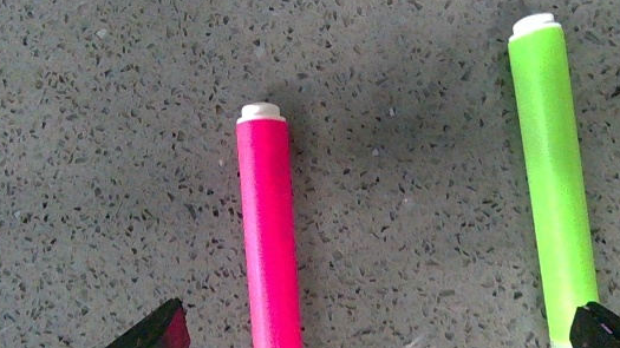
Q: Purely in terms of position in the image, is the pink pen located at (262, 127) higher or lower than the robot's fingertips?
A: Higher.
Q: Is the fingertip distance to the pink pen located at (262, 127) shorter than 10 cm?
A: Yes.
